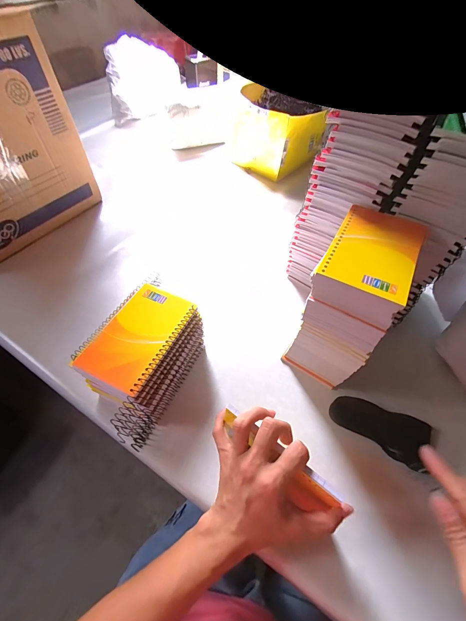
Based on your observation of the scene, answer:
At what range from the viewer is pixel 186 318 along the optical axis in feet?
1.132

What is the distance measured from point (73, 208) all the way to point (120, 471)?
92.2 cm

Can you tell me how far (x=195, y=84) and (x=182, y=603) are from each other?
1279mm

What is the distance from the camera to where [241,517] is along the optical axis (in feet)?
0.846

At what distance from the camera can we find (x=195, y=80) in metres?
0.978

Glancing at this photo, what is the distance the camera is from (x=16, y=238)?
51.0cm

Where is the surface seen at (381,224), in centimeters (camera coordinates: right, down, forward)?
(17.5, -10.1, 33.7)

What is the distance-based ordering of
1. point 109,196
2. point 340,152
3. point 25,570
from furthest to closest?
1. point 25,570
2. point 109,196
3. point 340,152

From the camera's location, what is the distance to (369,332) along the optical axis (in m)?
0.287

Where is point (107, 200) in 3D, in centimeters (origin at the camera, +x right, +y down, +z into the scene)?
(-27.5, -24.1, 62.4)

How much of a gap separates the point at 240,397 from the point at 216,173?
574mm

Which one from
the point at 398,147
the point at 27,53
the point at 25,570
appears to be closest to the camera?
the point at 398,147

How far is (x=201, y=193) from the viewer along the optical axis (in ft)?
2.262

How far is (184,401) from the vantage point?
14.78 inches

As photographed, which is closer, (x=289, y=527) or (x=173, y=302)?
(x=289, y=527)

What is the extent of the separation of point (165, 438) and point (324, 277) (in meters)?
0.264

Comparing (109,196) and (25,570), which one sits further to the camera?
(25,570)

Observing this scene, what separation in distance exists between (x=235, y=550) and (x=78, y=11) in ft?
4.851

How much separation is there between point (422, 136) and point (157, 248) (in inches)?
18.20

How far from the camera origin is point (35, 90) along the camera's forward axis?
0.430 meters

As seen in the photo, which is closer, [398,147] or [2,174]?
[398,147]

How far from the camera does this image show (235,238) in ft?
2.113

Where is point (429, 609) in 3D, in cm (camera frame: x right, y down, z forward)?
(18.1, 27.6, 26.3)
